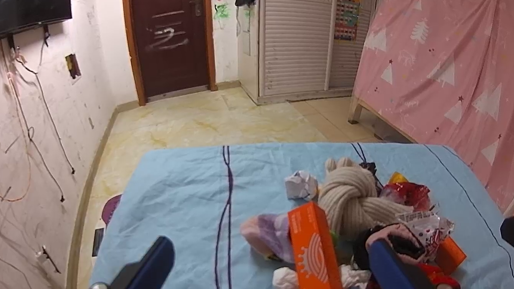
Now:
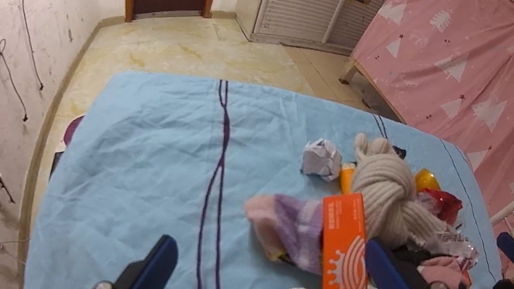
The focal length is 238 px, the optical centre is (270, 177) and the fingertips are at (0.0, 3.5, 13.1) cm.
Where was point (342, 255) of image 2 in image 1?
[306, 249]
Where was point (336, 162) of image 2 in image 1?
[311, 184]
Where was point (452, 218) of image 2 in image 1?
[422, 202]
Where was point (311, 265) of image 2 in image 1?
[291, 257]
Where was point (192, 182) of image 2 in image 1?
[210, 216]
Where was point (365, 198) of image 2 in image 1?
[323, 203]
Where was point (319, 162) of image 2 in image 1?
[297, 187]
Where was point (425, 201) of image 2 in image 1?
[388, 195]
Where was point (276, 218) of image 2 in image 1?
[259, 231]
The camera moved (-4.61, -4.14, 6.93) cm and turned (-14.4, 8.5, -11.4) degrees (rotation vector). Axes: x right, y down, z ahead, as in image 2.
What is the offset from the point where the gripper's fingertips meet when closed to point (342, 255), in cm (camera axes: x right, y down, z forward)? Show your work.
In image 1: (306, 249)
Lens distortion: small
With the camera's turn undone = (306, 249) rotated by (14.4, -8.5, 11.4) degrees = (261, 189)
Disparity in x = 261 - 342 = -81 px
Pixels from centre = 261 - 270 = -9 px
Depth = (focal length * move right - pixels from centre * move ahead) / disparity = (238 * (-4.61) - (-9) * 6.93) / (-81) = (-1097.18 - (-62.37)) / (-81) = -1034.81 / (-81) = 12.8 cm
Right of the camera: about 4.2 cm
Down from the camera: about 4.6 cm
Offset = (right, down, depth) - fingertips = (4.2, 4.6, 12.8) - (0.0, 3.5, 13.1) = (4.2, 1.1, -0.3) cm
Between the fingers? maybe
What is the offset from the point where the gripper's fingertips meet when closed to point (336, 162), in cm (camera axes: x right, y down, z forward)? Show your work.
In image 1: (311, 184)
Lens distortion: small
With the camera's turn undone = (311, 184) rotated by (14.4, -8.5, 11.4) degrees = (280, 129)
Disparity in x = 280 - 336 = -56 px
Pixels from centre = 280 - 270 = 10 px
Depth = (focal length * move right - pixels from centre * move ahead) / disparity = (238 * (-4.61) - 10 * 6.93) / (-56) = (-1097.18 - 69.3) / (-56) = -1166.48 / (-56) = 20.8 cm
Right of the camera = (x - centre x) * depth / focal length = (336 - 270) * 20.8 / 238 = 5.8 cm
Down from the camera = (y - centre y) * depth / focal length = (162 - 177) * 20.8 / 238 = -1.3 cm
Offset = (right, down, depth) - fingertips = (5.8, -1.3, 20.8) - (0.0, 3.5, 13.1) = (5.8, -4.8, 7.7) cm
Between the fingers? no
